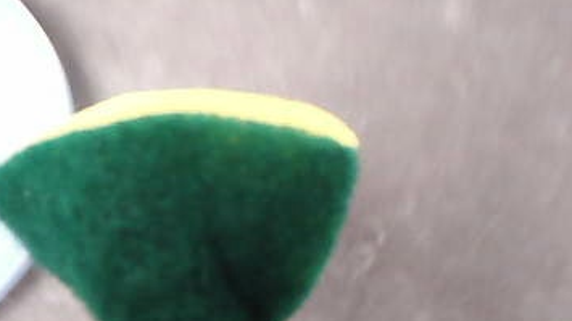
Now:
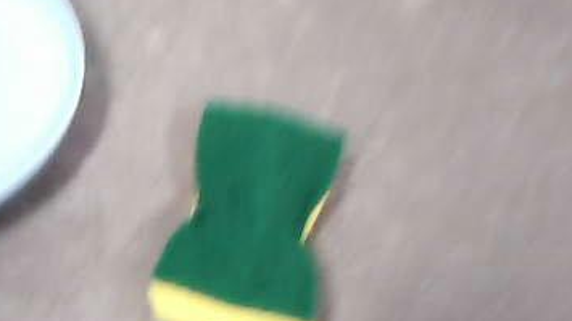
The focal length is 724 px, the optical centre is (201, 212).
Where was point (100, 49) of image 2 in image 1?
[90, 80]
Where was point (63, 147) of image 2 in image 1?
hidden
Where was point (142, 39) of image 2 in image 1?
[139, 66]
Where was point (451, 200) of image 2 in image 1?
[486, 282]
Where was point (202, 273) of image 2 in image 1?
out of view
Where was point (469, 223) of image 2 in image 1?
[504, 311]
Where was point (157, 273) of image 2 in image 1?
out of view
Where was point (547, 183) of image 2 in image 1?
out of view
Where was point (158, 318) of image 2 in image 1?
out of view
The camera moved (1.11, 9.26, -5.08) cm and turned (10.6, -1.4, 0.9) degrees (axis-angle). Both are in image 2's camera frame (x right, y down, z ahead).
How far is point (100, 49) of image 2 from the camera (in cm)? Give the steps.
Match in image 1: (90, 80)
Lens distortion: small
With the camera's turn undone = (90, 80) rotated by (-10.6, 1.4, -0.9) degrees = (109, 217)
Disparity in y = 217 - 49 = 168 px
Pixels from centre = 217 - 212 = 5 px
Depth = (focal length * move down - pixels from centre * move ahead) / disparity = (724 * 9.26 - 5 * (-5.08)) / 168 = (6704.24 - (-25.4)) / 168 = 6729.64 / 168 = 40.1 cm
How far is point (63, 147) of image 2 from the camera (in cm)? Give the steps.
Match in image 1: hidden, so can't triangulate
Depth ~ 36.3 cm
